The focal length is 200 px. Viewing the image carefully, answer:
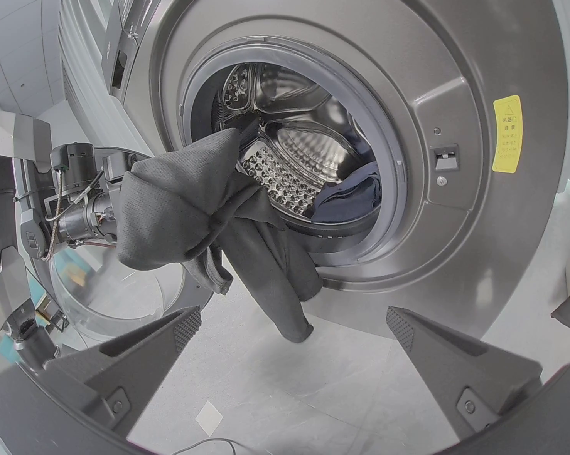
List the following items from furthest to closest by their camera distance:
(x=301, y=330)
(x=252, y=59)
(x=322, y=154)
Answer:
(x=322, y=154) > (x=301, y=330) > (x=252, y=59)

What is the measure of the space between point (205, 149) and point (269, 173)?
39.6 cm

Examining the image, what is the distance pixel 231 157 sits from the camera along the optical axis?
0.192m

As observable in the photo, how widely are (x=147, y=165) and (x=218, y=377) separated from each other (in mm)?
587

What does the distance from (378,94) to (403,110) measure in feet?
0.072

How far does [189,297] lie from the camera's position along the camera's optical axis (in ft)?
1.422

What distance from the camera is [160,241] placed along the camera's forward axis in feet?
0.505

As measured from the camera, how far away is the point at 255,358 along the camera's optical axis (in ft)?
1.639

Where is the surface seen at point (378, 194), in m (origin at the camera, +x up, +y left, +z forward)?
(0.060, -0.180, 0.357)

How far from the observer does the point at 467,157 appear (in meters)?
0.110

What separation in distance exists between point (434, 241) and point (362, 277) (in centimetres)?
13.8

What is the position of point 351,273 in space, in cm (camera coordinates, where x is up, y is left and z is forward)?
(-7.5, -10.6, 30.9)

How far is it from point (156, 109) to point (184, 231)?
244 millimetres

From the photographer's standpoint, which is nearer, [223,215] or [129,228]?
[129,228]

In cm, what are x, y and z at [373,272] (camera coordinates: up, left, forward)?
(-6.8, -12.8, 27.6)

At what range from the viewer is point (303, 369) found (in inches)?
16.88

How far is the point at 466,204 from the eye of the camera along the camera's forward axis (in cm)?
13.4

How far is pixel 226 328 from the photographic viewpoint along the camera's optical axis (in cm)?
62.4

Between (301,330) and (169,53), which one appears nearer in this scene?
(169,53)

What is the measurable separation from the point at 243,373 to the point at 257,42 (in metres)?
0.655

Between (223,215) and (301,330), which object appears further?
(301,330)

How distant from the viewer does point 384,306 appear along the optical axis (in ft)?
1.047

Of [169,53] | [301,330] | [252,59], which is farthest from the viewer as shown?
[301,330]
